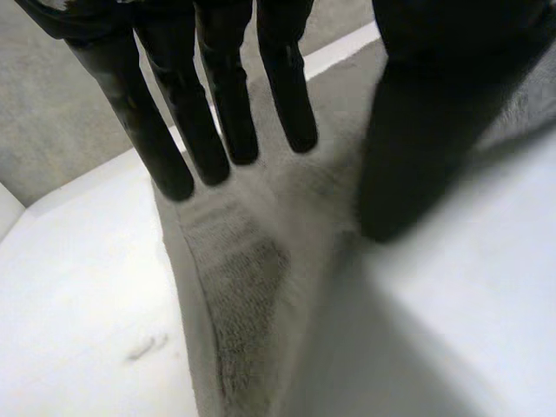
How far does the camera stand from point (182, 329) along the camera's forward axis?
0.195 meters

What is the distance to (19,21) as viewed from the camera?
21.77 inches

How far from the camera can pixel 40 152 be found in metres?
0.637

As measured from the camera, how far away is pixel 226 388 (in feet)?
0.509

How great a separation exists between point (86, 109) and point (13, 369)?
0.532 m

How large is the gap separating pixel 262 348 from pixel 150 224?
212 millimetres

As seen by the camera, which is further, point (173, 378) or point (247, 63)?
point (247, 63)

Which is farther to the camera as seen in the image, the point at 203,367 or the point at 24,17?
the point at 24,17

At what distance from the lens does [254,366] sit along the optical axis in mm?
158

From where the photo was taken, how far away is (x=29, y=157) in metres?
0.634

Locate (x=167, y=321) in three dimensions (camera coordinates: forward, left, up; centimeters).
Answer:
(20.7, 6.8, -6.7)

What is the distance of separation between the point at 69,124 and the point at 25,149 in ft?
0.300

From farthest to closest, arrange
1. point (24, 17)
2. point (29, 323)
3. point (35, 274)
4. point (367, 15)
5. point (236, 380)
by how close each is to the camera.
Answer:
1. point (367, 15)
2. point (24, 17)
3. point (35, 274)
4. point (29, 323)
5. point (236, 380)

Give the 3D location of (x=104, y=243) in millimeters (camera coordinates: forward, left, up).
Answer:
(342, 175, -33)

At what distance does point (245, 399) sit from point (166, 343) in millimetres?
66

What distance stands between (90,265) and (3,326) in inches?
3.24

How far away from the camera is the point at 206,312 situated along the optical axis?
0.648ft

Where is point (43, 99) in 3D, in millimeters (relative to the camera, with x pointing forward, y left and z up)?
(605, 422, 201)

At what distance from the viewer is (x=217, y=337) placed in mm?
180

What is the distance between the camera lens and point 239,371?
159 mm

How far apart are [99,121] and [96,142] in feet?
0.135

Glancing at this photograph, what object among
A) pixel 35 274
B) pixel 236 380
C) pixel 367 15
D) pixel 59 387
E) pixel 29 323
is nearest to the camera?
pixel 236 380

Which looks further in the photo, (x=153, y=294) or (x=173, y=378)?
(x=153, y=294)
